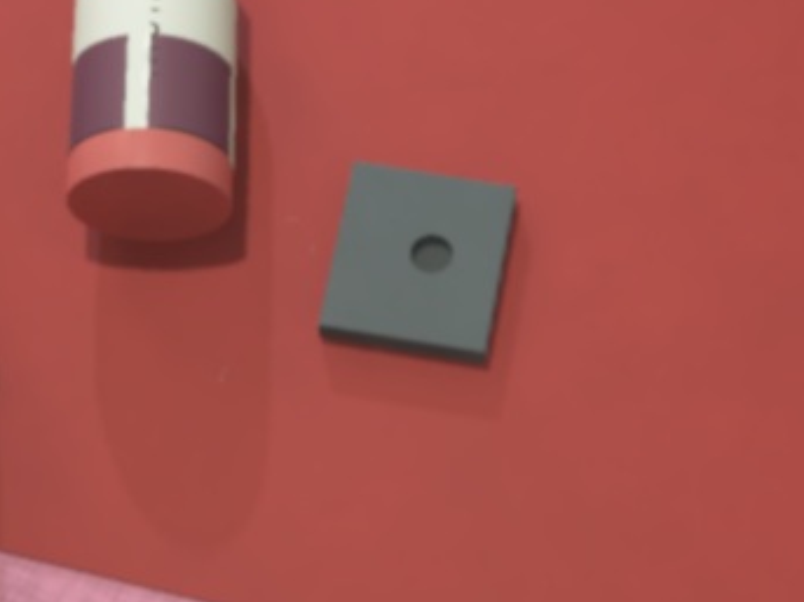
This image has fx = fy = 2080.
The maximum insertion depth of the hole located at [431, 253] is 6 mm.
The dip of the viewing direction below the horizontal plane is 66°.
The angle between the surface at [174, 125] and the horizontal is 24°.
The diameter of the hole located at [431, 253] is 16 mm.
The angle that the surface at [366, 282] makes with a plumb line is 90°.
